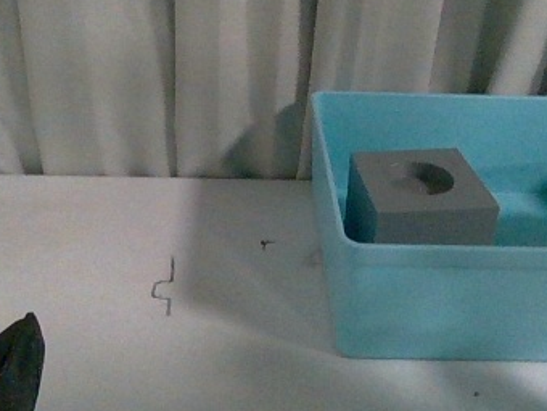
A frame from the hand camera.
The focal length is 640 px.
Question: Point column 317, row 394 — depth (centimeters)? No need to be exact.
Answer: Close to 43 centimeters.

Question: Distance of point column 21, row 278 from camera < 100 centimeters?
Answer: Yes

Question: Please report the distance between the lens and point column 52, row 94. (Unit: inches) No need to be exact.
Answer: Its depth is about 23 inches.

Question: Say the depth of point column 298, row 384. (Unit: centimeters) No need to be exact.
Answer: I'd estimate 43 centimeters.

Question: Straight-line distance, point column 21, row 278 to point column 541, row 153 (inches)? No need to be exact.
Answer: It comes to 19 inches.

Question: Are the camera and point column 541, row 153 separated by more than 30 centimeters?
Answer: Yes

